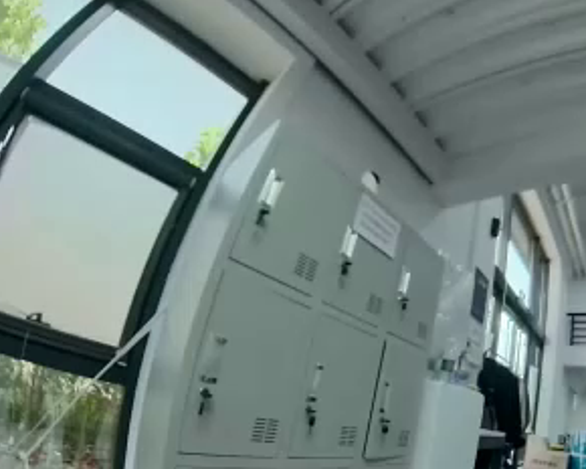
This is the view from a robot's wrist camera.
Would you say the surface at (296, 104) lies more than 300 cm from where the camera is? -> nope
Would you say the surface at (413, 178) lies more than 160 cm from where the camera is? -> yep
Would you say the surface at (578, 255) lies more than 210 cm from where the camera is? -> yep
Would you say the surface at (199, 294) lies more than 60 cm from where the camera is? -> yep
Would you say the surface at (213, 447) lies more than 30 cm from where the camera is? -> yep
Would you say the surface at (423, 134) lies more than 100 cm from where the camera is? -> yep
